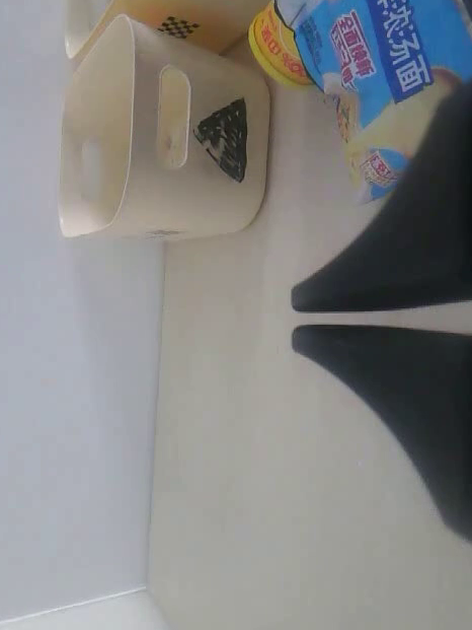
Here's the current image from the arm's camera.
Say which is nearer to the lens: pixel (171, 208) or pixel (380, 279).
pixel (380, 279)
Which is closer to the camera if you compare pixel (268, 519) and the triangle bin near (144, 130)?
triangle bin near (144, 130)
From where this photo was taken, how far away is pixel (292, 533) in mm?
447
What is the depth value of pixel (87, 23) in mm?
576
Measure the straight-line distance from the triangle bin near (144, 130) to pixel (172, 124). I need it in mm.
202
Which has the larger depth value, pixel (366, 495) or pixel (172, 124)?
pixel (172, 124)
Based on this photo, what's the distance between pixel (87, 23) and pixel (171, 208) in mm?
296
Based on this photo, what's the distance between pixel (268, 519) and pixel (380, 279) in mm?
448
